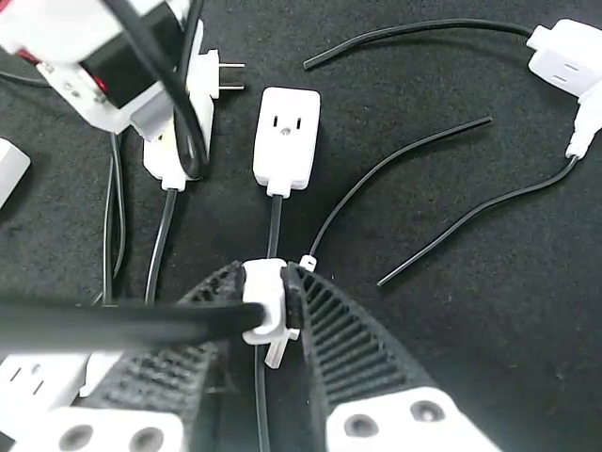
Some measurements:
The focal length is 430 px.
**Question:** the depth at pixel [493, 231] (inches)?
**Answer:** 8 inches.

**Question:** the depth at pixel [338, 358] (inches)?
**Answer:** 4 inches.

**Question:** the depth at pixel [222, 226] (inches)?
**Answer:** 9 inches.

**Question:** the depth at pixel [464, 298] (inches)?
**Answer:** 8 inches.

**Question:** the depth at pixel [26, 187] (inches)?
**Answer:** 9 inches.

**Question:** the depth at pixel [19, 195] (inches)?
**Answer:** 9 inches.

